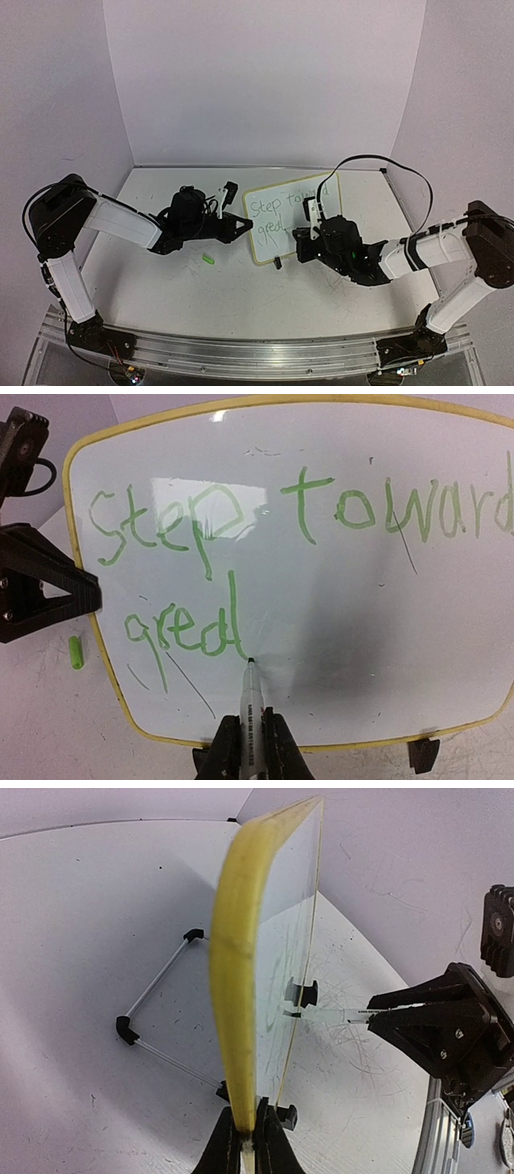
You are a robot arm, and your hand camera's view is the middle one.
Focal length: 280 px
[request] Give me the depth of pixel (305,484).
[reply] 11.4 centimetres
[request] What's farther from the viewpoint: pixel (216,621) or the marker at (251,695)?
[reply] pixel (216,621)
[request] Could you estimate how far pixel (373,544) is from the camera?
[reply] 11.9 centimetres
